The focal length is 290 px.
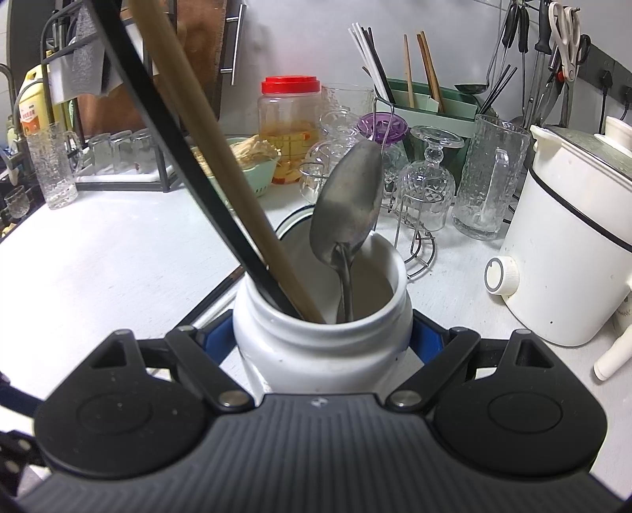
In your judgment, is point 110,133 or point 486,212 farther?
point 110,133

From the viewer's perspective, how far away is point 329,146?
30.7 centimetres

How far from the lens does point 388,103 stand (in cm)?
35.3

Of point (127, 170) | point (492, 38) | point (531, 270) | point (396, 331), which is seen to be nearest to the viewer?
point (396, 331)

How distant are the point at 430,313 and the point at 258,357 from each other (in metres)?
0.204

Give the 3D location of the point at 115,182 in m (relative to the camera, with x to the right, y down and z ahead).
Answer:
(-0.363, -0.108, 0.423)

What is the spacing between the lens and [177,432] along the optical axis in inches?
1.66

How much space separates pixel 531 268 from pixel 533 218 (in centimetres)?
4.6

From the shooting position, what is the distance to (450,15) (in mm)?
333

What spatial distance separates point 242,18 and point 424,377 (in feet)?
1.723

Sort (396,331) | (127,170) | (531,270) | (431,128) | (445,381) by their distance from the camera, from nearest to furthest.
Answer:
(445,381) → (396,331) → (531,270) → (431,128) → (127,170)

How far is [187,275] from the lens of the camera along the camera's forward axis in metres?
0.279

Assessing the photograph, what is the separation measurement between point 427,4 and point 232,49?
331mm

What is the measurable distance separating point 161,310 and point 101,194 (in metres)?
0.339

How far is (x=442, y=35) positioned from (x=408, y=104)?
157mm

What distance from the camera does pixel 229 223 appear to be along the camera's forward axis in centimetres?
7.1

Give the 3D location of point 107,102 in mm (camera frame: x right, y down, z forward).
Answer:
(-415, -277, 412)

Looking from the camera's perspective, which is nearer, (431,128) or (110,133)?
(431,128)

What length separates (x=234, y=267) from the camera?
292mm

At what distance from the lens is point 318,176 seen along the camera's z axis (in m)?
0.315

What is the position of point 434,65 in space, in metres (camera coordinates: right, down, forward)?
(0.191, -0.296, 0.394)

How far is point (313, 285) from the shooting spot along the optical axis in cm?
11.8

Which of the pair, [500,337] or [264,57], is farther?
[264,57]
